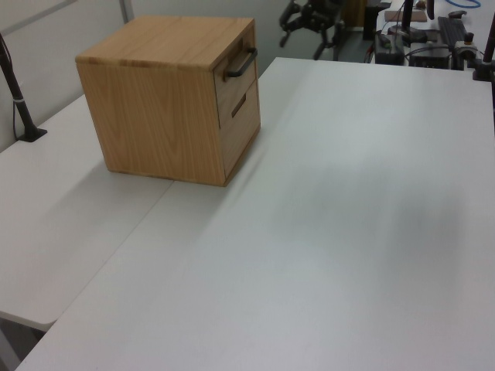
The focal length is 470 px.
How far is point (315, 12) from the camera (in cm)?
105.9
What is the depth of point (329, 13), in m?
1.036
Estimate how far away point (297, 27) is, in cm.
107.5
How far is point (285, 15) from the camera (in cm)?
107.0
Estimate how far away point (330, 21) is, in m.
1.075
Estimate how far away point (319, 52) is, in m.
1.129
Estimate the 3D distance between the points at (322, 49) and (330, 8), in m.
0.114
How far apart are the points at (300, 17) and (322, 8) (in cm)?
7.3
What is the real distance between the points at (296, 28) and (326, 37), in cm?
7.4
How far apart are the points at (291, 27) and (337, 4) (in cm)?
11.3
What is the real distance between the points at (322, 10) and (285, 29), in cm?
9.7
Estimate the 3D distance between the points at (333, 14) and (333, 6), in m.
0.020
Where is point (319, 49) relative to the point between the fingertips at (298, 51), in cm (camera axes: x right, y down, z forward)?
4.8, -0.3, -0.3
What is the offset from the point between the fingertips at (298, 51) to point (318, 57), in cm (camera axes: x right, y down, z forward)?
4.7, 1.4, 0.2
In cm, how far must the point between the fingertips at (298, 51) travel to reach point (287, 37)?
5.4
